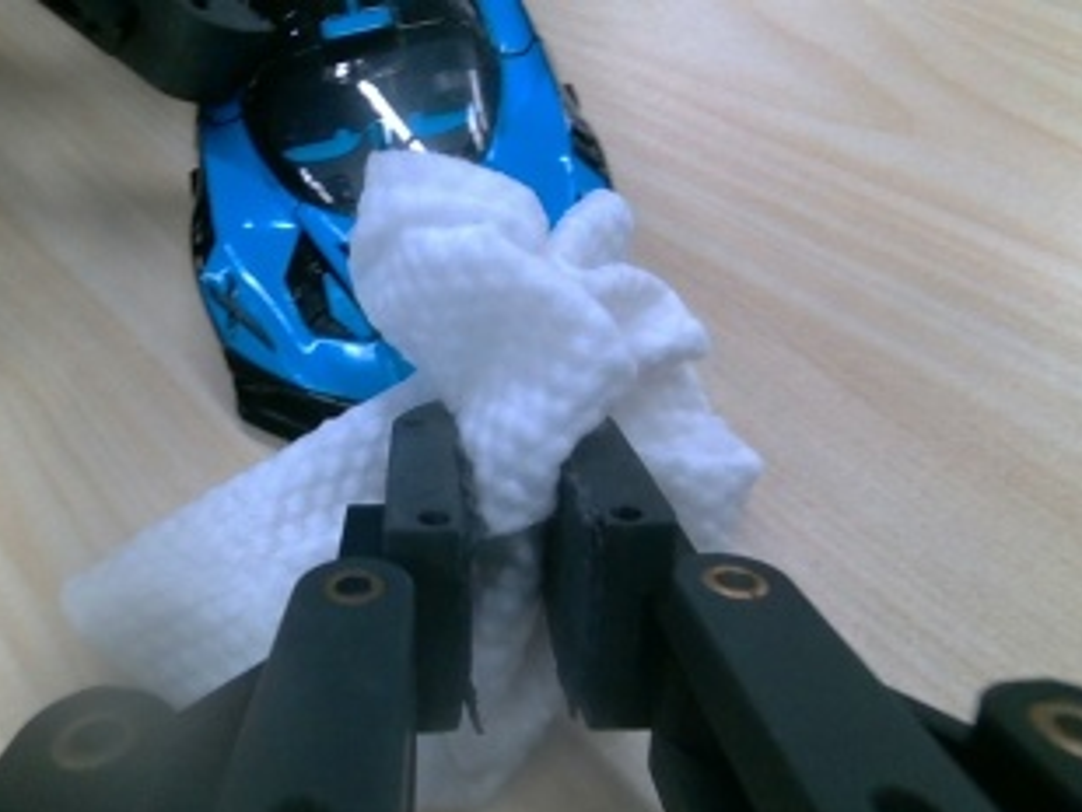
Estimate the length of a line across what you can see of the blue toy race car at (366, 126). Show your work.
True span ≈ 6.6 cm
Edges: (197, 206), (539, 45)
Span in pixels = √((539 - 197)² + (206 - 45)²) = 378 px
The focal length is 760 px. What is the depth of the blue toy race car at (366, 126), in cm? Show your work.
Depth = focal length × true span / span in pixels = 760 × 6.6 / 378 = 13.3 cm
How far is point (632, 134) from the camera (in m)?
0.15
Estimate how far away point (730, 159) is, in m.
0.15
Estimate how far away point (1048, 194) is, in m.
0.13
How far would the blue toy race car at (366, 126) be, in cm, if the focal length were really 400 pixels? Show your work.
Depth = focal length × true span / span in pixels = 400 × 6.6 / 378 = 7.0 cm
